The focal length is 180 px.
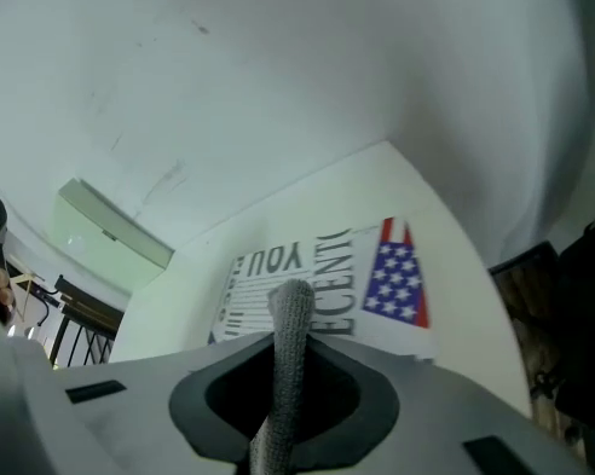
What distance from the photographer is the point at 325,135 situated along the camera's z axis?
0.805ft

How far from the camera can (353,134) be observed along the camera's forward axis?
0.241 meters

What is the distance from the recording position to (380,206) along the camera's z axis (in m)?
0.178

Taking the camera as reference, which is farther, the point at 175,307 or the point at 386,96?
the point at 175,307

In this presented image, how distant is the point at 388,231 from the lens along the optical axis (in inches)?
4.66

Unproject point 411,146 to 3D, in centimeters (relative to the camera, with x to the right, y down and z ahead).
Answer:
(17.8, -14.2, 24.6)

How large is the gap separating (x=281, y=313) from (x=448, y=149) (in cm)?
35.1

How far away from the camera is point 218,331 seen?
14.4 centimetres

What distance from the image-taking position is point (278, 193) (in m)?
0.305

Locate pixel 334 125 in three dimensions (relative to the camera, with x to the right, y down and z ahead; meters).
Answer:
(0.052, -0.157, 0.234)

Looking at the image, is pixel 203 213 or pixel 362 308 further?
pixel 203 213

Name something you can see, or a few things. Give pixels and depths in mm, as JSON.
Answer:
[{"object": "cloth", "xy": [292, 302], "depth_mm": 94}]

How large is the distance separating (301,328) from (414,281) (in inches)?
2.64

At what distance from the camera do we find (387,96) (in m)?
0.200

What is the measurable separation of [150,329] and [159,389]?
0.387m

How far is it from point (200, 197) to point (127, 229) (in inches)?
9.23

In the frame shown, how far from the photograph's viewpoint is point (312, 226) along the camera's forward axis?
0.215 meters

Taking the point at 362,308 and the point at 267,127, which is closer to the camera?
the point at 362,308
